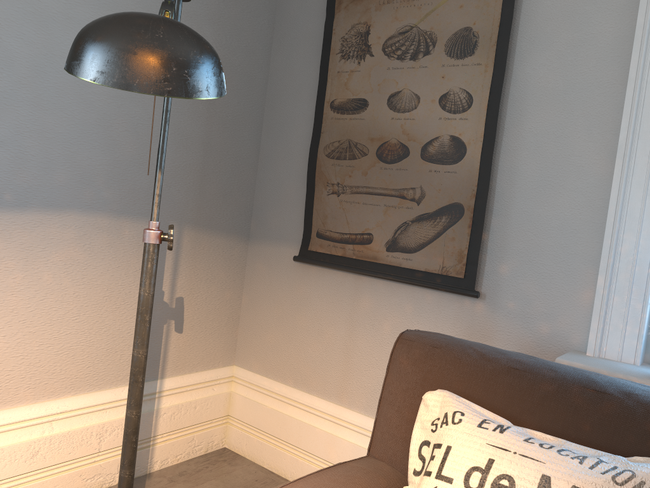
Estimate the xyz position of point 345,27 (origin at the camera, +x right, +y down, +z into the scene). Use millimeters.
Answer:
(79, -818, 2161)

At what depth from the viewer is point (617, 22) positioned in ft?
5.34

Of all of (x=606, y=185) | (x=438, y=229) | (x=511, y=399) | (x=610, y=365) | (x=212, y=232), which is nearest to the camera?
(x=511, y=399)

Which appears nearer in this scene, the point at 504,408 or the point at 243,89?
the point at 504,408

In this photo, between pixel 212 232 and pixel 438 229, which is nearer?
pixel 438 229

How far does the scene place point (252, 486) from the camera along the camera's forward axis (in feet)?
7.15

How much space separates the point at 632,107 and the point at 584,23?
1.03 feet

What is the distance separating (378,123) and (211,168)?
70 cm

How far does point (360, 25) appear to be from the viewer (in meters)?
2.12

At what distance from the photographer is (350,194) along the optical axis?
214 centimetres

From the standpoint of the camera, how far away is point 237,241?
2450 mm

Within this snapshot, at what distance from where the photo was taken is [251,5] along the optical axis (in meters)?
2.34

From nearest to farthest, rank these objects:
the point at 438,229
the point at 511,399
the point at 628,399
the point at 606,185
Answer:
the point at 628,399, the point at 511,399, the point at 606,185, the point at 438,229

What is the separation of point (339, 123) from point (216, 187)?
57 cm

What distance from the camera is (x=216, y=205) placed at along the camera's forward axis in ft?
7.64

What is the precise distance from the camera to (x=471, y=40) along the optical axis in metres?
1.86

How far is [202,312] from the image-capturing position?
2.35 m

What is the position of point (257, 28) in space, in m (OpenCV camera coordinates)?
(-0.29, -0.90, 2.38)

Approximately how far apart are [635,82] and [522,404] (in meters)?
0.99

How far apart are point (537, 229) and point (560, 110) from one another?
0.37 metres

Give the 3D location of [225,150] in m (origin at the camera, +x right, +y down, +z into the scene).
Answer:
(-0.41, -0.37, 2.33)

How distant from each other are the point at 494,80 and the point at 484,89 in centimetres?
4

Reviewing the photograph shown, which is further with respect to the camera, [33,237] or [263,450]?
[263,450]
